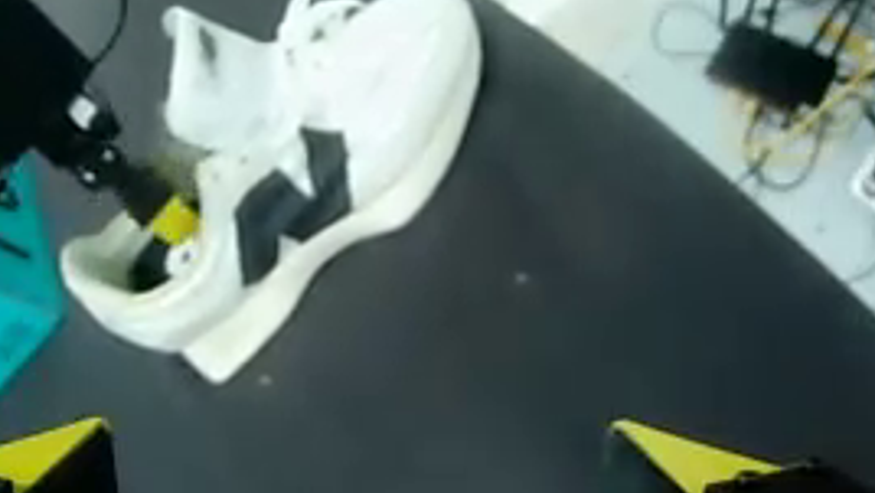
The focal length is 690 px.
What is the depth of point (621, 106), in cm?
37.1
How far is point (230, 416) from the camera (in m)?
0.406
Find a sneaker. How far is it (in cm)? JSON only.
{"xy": [337, 122], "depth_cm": 37.8}
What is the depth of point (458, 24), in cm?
38.7
